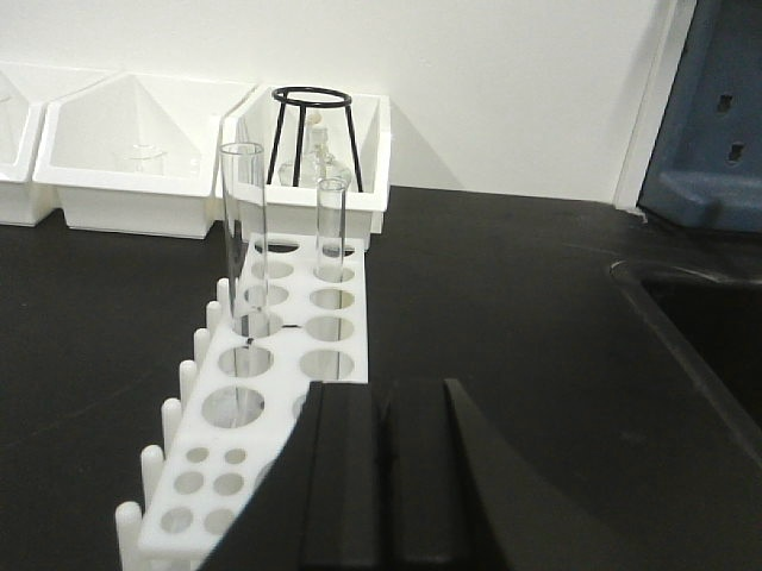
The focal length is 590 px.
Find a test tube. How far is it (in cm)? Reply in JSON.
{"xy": [331, 189], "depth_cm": 29.5}
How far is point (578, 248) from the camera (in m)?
0.64
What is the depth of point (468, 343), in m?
0.45
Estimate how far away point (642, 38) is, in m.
0.69
